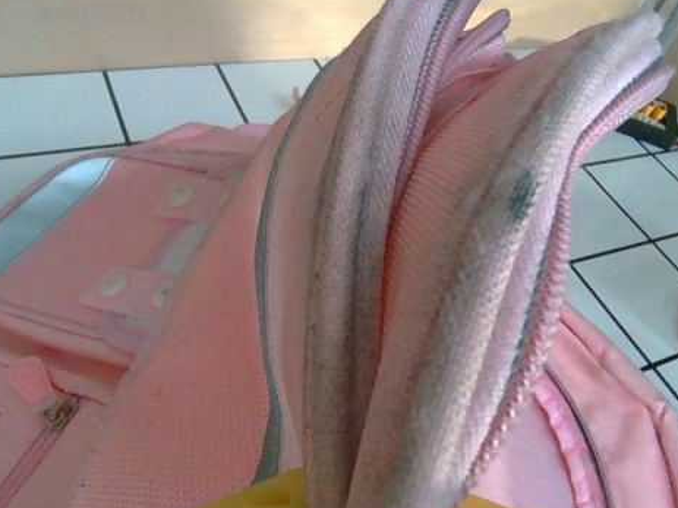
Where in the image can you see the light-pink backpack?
[161, 355]

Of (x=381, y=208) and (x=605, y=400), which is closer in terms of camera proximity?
(x=381, y=208)

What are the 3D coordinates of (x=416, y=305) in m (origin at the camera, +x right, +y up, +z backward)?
(0.008, -0.006, -0.063)

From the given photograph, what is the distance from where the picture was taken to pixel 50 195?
366mm

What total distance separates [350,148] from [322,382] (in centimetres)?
2.9

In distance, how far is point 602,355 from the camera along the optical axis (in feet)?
1.060

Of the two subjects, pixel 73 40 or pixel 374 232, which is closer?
pixel 374 232

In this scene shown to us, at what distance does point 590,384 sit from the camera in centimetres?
31.2

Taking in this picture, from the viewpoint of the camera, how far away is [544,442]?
11.33 inches

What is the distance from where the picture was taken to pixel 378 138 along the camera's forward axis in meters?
0.075

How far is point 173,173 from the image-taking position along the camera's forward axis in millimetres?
384

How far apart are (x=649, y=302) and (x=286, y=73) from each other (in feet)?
1.233

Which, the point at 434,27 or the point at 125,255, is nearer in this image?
the point at 434,27

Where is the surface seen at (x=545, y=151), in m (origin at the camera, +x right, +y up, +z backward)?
(0.022, 0.011, -0.063)

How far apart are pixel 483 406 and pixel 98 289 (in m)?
0.297

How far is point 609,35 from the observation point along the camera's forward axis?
0.073m

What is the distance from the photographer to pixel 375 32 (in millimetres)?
81

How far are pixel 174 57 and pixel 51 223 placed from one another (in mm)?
232
